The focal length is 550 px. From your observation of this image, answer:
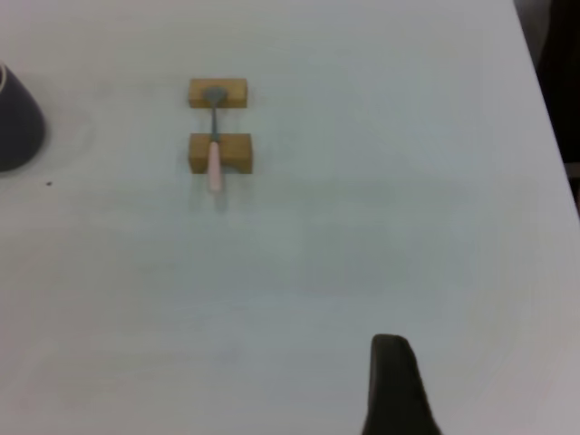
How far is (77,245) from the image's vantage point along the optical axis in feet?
1.694

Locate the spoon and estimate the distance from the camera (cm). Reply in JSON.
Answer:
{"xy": [213, 149], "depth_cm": 52.8}

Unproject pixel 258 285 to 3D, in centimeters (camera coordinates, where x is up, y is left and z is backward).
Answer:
(-5.7, 2.4, -49.7)

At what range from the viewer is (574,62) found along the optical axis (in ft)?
2.527

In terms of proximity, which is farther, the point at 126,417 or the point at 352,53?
the point at 352,53

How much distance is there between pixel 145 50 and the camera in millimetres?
639

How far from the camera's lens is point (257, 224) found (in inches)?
20.80

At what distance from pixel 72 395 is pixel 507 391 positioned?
1.155ft

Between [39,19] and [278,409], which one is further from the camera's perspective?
[39,19]

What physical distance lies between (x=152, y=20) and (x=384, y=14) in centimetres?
27.8

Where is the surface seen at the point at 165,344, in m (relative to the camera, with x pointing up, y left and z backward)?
(-0.104, 0.102, -0.470)

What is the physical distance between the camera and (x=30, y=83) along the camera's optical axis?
0.613m

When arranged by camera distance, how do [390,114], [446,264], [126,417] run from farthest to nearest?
[390,114], [446,264], [126,417]

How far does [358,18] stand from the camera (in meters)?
0.667

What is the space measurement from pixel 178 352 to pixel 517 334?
28.9 centimetres

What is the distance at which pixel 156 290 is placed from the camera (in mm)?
494

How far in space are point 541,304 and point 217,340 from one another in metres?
0.285

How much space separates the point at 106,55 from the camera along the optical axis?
2.082 ft
